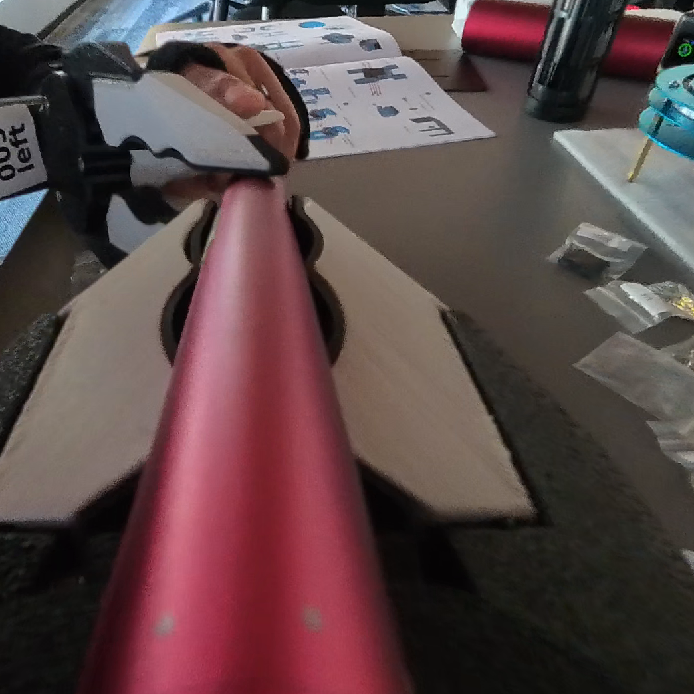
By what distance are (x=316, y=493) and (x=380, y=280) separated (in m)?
0.06

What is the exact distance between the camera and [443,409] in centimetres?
8.2

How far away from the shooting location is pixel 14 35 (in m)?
0.35

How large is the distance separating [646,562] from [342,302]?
0.175 ft

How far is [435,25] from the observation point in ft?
2.31

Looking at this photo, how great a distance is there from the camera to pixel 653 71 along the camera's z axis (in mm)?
568

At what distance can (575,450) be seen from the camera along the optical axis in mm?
80

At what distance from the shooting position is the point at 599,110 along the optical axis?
528 millimetres

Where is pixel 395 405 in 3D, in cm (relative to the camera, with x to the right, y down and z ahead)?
(0.6, 0.8, 8.1)

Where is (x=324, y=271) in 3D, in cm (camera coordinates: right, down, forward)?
(-0.5, -1.5, 10.4)

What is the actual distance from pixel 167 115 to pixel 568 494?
14.4cm

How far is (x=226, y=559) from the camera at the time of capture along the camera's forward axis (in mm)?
48

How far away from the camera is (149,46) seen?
618 mm

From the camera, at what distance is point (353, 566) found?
52 mm

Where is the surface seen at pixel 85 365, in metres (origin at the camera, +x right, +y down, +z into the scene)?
(-0.041, 0.003, 0.079)

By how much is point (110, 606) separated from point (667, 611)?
56 mm
